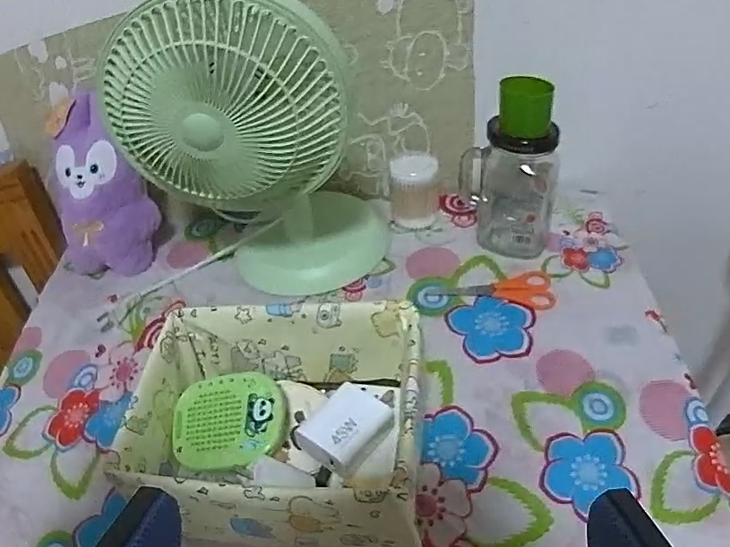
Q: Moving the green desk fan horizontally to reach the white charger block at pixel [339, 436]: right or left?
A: Right.
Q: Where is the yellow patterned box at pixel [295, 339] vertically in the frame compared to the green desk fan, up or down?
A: Down.
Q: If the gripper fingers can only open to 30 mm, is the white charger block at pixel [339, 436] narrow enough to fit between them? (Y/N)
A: N.
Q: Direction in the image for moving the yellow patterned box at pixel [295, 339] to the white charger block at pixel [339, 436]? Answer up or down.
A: Down.
